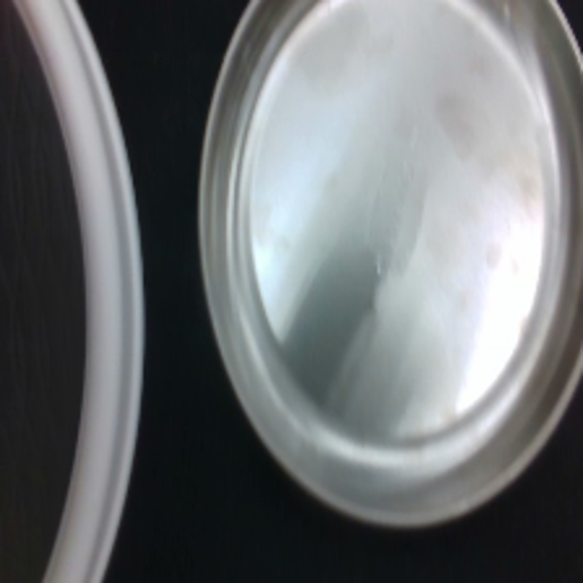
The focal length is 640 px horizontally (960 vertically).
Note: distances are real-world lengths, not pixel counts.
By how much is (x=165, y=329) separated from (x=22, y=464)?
0.07 metres

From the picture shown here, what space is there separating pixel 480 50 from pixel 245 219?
110 millimetres

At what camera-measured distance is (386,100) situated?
0.27 meters

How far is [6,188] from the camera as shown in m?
0.26

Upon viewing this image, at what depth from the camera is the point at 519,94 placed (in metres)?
0.27

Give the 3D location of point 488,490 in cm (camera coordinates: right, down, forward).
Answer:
(7.9, 5.6, 27.1)

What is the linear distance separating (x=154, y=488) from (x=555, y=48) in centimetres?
20.9

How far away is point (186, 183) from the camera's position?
0.893ft

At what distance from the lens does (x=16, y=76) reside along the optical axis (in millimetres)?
254

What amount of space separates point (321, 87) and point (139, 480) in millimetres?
135

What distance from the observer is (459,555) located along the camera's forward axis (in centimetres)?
27.3

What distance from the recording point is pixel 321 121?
27.2 cm

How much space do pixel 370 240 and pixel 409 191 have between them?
22 millimetres

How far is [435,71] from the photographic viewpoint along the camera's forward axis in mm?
272

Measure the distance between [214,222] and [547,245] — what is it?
0.14m

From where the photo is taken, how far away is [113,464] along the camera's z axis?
0.816ft

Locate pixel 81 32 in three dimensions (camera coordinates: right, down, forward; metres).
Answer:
(-0.088, -0.070, 0.259)

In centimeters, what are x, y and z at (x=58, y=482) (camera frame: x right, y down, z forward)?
(-9.6, 5.1, 25.7)
